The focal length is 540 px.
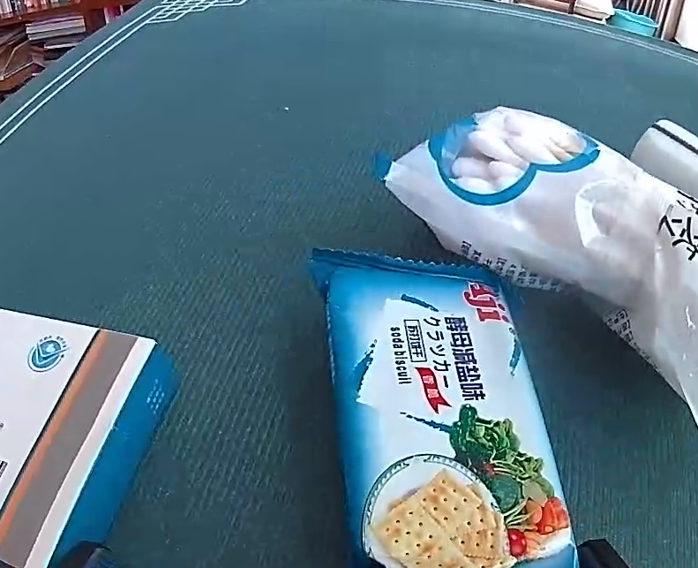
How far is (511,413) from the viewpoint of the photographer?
0.11m

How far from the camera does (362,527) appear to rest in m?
0.09

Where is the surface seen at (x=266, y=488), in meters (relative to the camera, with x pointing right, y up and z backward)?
(-0.019, -0.047, -0.119)

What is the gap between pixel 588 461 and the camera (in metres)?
0.12

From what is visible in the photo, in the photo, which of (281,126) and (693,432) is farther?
(281,126)

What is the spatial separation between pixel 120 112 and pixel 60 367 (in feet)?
0.63

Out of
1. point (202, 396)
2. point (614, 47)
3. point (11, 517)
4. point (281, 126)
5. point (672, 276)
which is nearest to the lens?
point (11, 517)

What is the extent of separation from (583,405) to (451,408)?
5.0 centimetres

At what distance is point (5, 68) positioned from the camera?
1.48 metres

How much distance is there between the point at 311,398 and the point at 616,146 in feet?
0.66

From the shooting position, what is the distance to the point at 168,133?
0.796 ft

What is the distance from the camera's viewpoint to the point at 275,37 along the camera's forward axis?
332mm

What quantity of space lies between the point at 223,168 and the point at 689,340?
179 millimetres

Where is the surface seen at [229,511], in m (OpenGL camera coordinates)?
(-0.028, -0.052, -0.115)

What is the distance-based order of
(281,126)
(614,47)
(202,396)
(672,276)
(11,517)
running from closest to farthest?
(11,517), (672,276), (202,396), (281,126), (614,47)

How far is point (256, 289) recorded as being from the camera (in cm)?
16.7

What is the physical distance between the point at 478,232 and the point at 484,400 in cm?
4.5

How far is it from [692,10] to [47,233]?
4311mm

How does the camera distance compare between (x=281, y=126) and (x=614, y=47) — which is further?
(x=614, y=47)

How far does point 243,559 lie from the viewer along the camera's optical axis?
10.7 centimetres

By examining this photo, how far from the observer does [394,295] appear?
13.4cm

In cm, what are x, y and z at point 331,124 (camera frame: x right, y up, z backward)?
(-0.8, 7.4, -24.2)

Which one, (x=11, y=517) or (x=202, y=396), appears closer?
(x=11, y=517)
